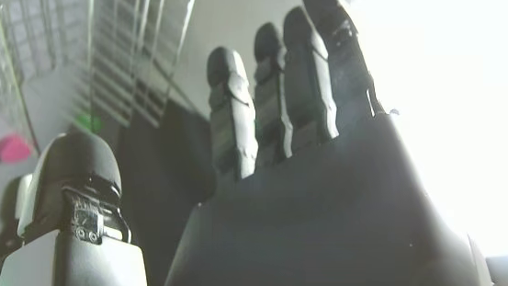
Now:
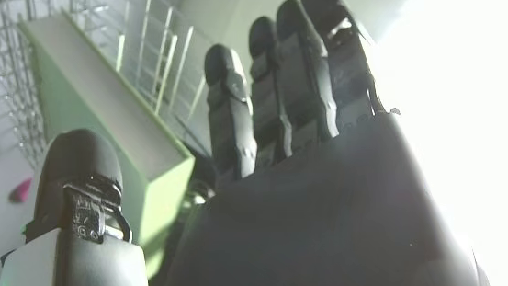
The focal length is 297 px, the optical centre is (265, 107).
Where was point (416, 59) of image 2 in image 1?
out of view
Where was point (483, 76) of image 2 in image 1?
[483, 14]
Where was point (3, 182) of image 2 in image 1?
out of view
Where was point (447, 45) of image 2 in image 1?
out of view
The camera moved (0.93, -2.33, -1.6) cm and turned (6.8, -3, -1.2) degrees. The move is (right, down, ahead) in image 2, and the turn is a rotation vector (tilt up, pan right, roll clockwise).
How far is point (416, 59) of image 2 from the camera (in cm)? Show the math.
Same point in image 1: out of view, so can't triangulate
Estimated depth ≈ 34.8 cm
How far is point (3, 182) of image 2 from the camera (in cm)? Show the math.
Same point in image 1: out of view, so can't triangulate
Estimated depth ≈ 37.6 cm
